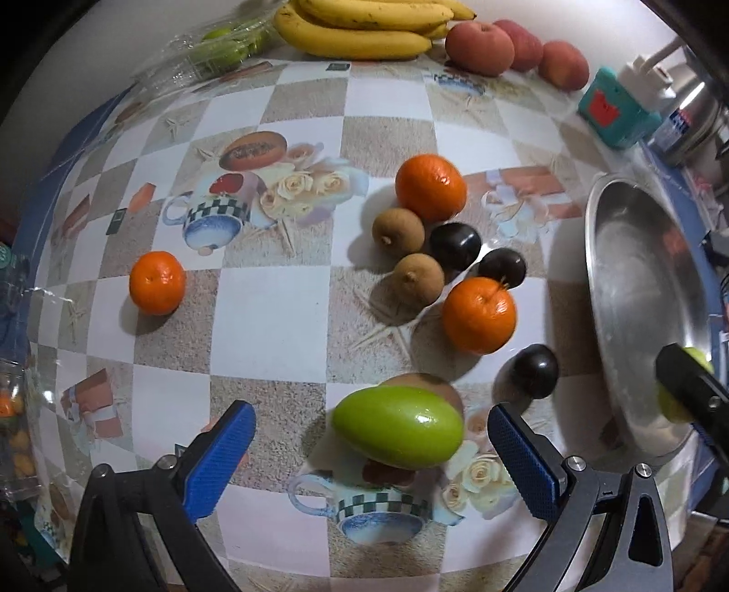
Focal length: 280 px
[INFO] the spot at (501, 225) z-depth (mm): 157
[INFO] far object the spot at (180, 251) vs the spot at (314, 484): spot at (180, 251)
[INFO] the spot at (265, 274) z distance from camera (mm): 147
